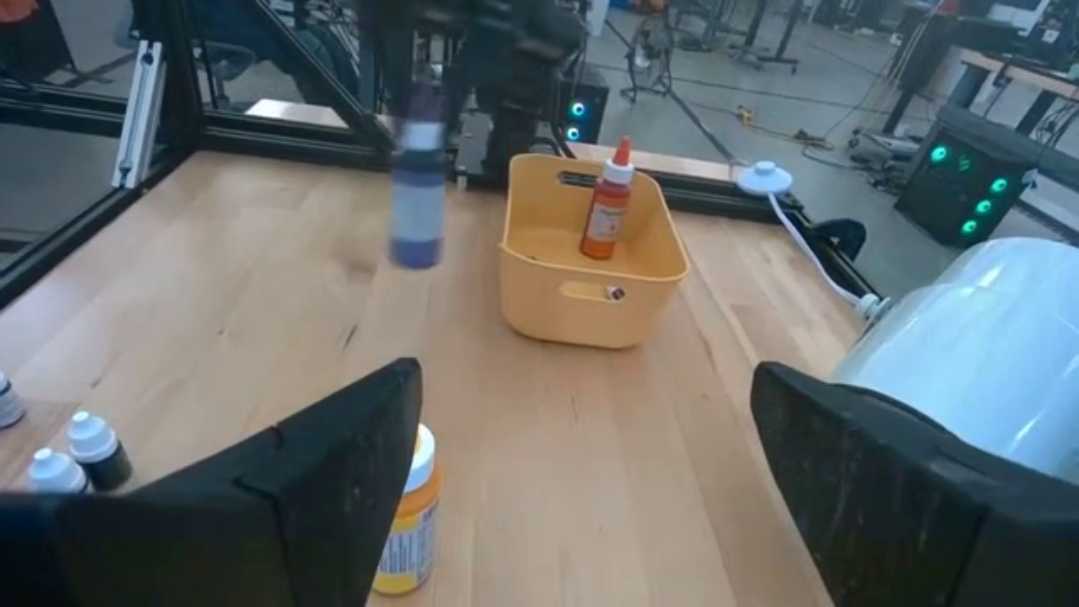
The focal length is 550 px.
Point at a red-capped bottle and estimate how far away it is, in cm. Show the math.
Location: (609, 201)
Opposite edges: (595, 259), (626, 138)
Size in the image = sqrt((626 - 595)**2 + (259 - 138)**2) = 125 px
Physical size ~ 11.3 cm
Distance from the camera = focal length * physical size / size in the image = 550 * 11.3 / 125 = 49.7 cm
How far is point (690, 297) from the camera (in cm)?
51.0
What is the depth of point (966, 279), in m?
0.30
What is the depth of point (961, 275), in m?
0.30
